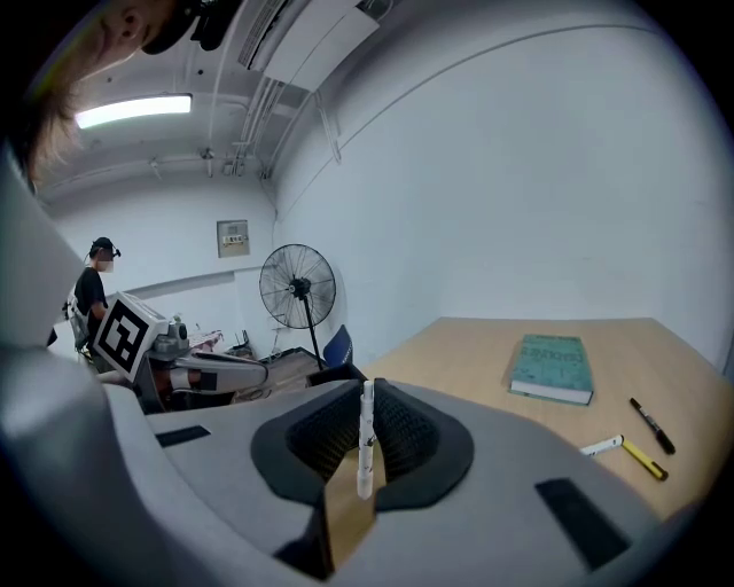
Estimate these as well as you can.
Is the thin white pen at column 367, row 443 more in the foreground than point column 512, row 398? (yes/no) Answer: Yes
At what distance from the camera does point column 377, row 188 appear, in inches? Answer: 39.2 inches
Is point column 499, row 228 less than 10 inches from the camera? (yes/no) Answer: No
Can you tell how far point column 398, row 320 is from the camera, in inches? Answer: 43.3 inches
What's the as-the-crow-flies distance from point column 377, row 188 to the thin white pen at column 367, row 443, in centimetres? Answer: 119.0 centimetres
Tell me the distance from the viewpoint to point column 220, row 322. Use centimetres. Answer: 192.6 centimetres
